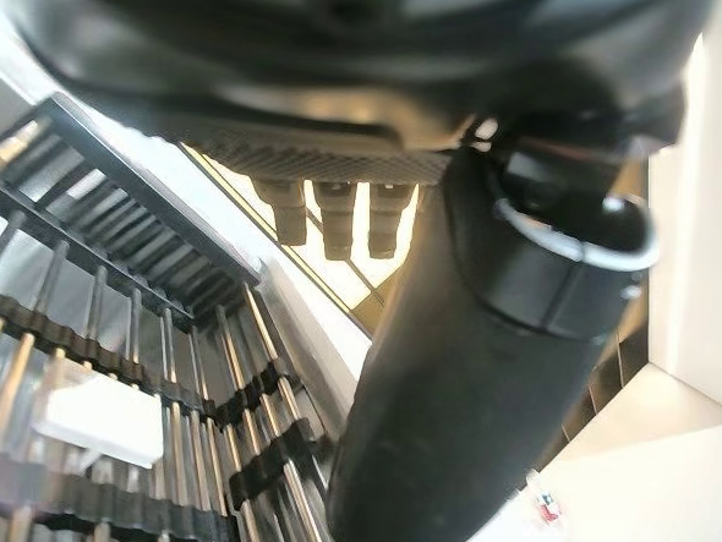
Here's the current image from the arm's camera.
[INFO] distance from point [52, 202] to point [356, 472] (mm): 306
[INFO] depth of point [180, 66] (mm): 54
[INFO] point [497, 125] depth from viewpoint (mm): 60
[INFO] point [339, 7]/point [351, 494] farther from lens: point [351, 494]
